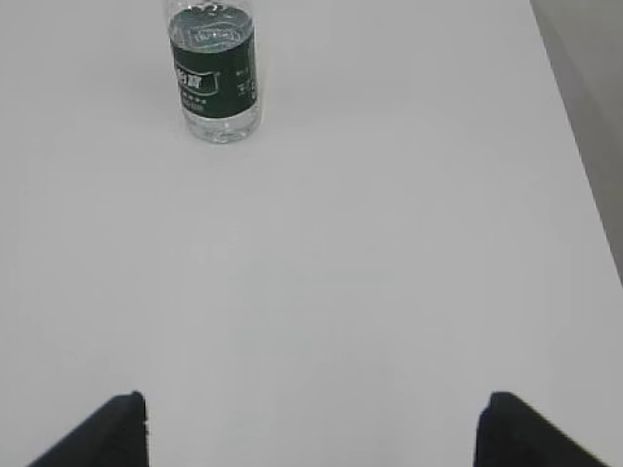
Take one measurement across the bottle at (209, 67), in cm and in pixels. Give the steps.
Real span ≈ 5.4 cm
Endpoints: (175, 71), (254, 63)
Span in pixels = sqrt((254 - 175)^2 + (71 - 63)^2) = 79 px
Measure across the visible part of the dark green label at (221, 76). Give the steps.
Real span ≈ 5.4 cm
Endpoints: (179, 82), (255, 73)
Span in pixels = sqrt((255 - 179)^2 + (82 - 73)^2) = 77 px
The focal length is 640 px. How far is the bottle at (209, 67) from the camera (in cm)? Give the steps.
Distance = focal length * real span / span in pixels = 640 * 5.4 / 79 = 43.7 cm
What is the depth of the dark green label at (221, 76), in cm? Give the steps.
Distance = focal length * real span / span in pixels = 640 * 5.4 / 77 = 44.9 cm
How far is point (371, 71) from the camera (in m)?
0.55
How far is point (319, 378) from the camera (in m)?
0.37
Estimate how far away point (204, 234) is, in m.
0.43
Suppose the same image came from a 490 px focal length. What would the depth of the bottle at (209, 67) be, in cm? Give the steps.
Distance = focal length * real span / span in pixels = 490 * 5.4 / 79 = 33.5 cm
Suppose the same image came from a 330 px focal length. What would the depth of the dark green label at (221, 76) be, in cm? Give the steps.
Distance = focal length * real span / span in pixels = 330 * 5.4 / 77 = 23.1 cm
